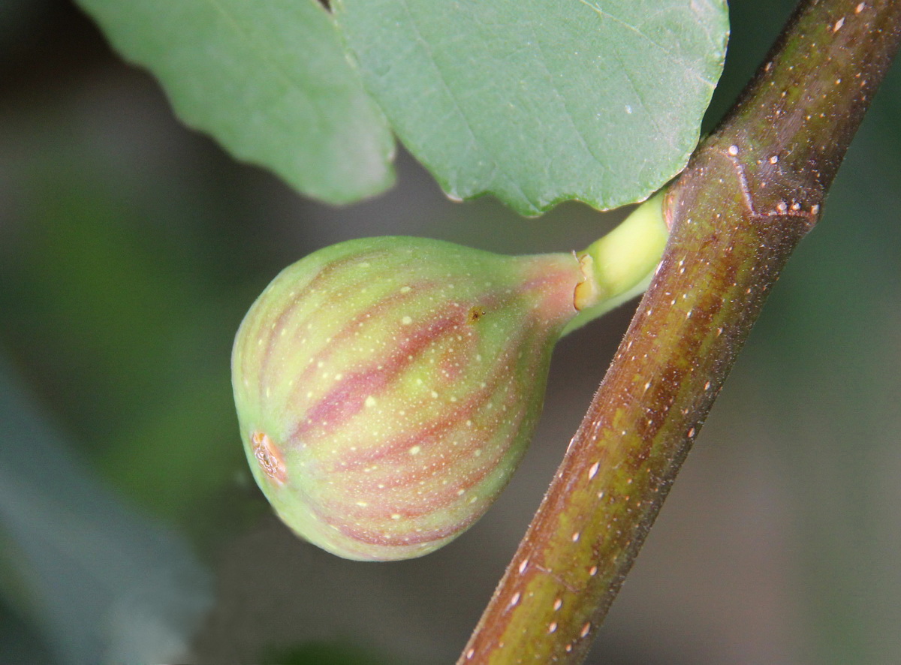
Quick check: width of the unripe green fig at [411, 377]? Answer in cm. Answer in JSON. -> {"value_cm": 2.7}
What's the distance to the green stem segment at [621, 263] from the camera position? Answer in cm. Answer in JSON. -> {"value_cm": 10.7}
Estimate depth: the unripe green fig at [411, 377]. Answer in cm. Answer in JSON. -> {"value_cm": 9.9}
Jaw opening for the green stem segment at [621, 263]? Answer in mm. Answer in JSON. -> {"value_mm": 6}
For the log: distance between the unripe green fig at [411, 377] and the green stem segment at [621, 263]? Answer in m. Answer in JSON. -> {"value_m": 0.023}
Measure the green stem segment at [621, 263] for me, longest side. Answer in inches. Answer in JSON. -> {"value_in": 0.6}
